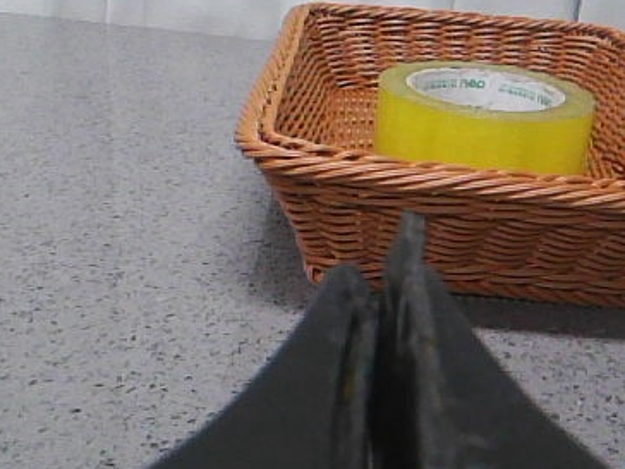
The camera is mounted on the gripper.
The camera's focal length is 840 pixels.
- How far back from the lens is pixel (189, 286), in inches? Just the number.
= 13.8
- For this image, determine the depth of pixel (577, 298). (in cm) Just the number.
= 34.6
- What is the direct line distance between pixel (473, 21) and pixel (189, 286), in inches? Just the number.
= 13.2
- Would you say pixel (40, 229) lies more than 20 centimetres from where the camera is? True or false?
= true
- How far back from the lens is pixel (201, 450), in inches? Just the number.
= 2.9
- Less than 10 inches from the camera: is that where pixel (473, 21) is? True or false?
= false
